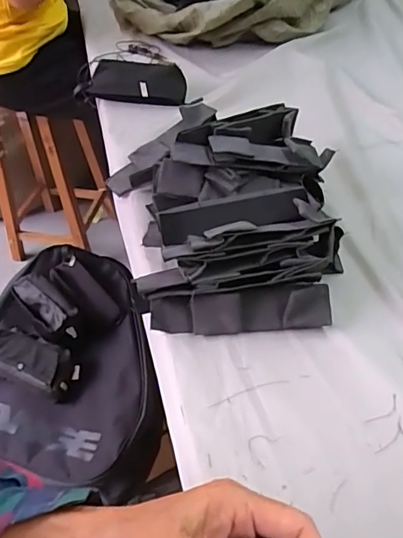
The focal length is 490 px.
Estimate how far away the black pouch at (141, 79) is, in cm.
90.2
